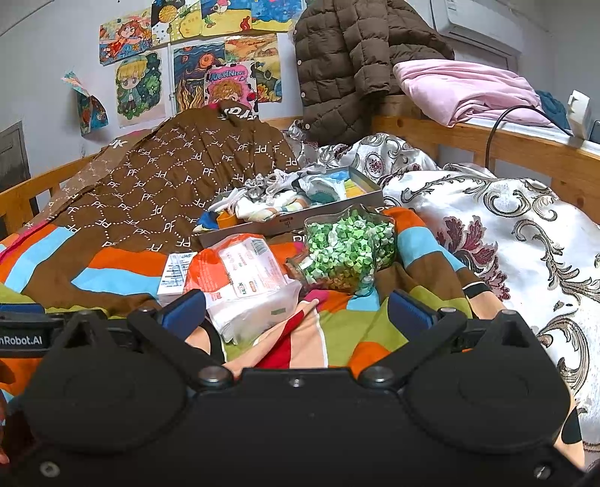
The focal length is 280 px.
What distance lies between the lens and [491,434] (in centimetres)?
3.5

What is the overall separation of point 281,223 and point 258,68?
1.282 meters

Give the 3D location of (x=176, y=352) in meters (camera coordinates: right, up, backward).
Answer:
(-0.034, -0.028, -0.064)

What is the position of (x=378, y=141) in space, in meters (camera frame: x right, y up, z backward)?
(0.205, 0.290, -0.729)

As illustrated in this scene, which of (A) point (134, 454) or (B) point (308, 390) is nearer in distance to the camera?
(A) point (134, 454)

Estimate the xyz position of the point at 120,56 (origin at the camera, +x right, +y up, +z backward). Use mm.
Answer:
(-1033, 1054, -1022)

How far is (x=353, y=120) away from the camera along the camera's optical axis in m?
0.888

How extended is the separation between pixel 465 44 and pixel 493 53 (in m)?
0.339

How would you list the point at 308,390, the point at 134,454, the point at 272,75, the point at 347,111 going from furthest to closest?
the point at 272,75
the point at 347,111
the point at 308,390
the point at 134,454

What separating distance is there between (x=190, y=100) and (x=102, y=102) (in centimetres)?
54.9

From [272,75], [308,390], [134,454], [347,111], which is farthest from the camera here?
[272,75]

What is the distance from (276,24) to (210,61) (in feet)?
1.377

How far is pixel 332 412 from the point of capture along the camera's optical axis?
0.155 feet

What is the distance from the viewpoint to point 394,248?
1.088 feet

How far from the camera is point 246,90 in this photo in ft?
4.327

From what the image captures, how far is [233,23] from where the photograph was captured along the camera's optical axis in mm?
1125

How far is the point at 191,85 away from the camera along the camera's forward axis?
1.230 metres

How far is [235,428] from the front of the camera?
42 millimetres

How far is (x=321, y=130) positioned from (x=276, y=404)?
1.058m

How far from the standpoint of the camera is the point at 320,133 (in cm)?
100.9

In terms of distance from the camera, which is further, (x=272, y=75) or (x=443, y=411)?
(x=272, y=75)

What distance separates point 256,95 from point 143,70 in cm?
68.0

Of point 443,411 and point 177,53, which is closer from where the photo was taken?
point 443,411
